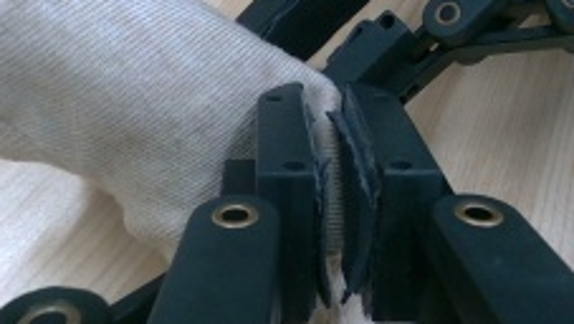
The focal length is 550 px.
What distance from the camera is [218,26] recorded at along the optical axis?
0.090 meters

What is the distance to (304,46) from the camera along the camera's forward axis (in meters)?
0.135

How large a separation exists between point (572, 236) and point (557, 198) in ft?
0.037

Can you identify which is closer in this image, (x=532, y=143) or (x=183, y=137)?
(x=183, y=137)

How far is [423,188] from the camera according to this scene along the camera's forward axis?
0.241 feet

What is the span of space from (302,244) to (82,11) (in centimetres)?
4.7

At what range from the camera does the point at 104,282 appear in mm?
122

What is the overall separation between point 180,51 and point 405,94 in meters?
0.056

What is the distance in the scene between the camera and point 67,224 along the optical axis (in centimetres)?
12.8

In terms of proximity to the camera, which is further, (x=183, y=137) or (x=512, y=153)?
(x=512, y=153)

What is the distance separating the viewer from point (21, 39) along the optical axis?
0.268 ft

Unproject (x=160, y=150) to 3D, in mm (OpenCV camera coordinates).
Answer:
(-20, -2, 89)

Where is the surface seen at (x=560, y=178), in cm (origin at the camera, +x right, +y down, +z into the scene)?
(7.7, 0.5, 15.6)

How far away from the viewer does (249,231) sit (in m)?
0.066

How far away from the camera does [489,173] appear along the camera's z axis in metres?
0.153

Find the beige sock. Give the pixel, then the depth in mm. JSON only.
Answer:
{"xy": [127, 107], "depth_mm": 84}

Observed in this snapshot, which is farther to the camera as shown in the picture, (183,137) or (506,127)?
(506,127)

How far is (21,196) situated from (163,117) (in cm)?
6.4
